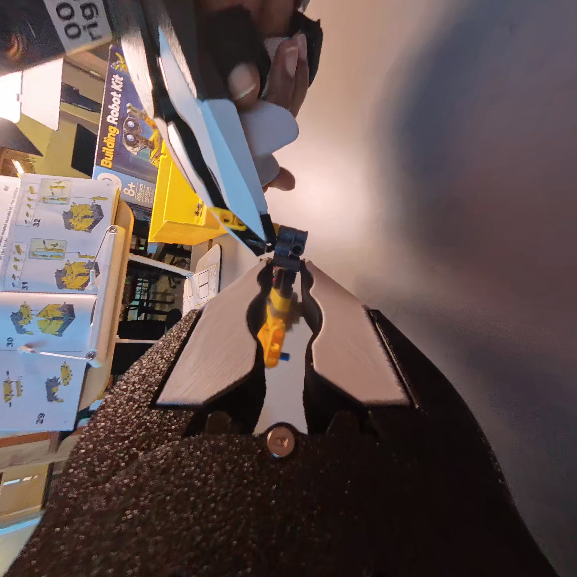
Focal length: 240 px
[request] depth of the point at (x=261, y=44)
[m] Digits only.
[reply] 0.121
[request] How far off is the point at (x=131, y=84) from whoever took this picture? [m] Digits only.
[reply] 0.541
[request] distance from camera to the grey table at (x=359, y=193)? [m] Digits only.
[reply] 0.191
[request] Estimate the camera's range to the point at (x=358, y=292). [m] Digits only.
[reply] 0.179
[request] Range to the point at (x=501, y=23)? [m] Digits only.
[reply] 0.125
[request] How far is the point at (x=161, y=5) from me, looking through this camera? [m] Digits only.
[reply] 0.097
